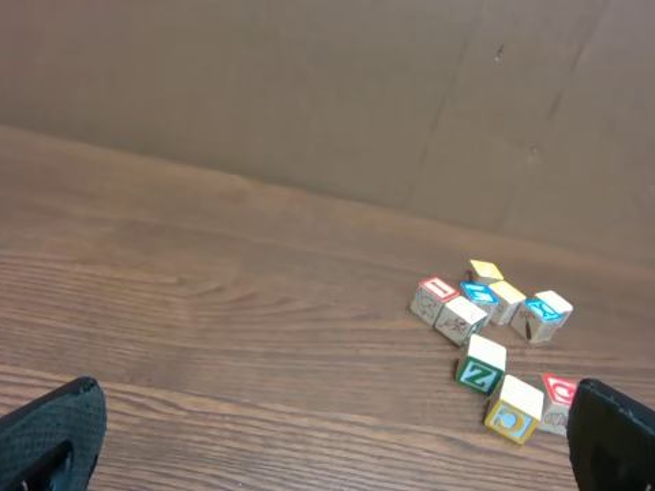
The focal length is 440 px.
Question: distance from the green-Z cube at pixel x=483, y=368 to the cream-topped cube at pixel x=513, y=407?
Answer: 4.0 cm.

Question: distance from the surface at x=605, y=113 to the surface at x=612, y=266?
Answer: 22.5 cm.

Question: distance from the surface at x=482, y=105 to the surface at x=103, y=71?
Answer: 48.4 cm.

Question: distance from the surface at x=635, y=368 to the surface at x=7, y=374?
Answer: 53.3 cm.

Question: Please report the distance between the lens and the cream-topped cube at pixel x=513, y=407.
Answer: 30.9 cm.

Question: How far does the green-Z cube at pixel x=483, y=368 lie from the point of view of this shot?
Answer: 34.4 cm.

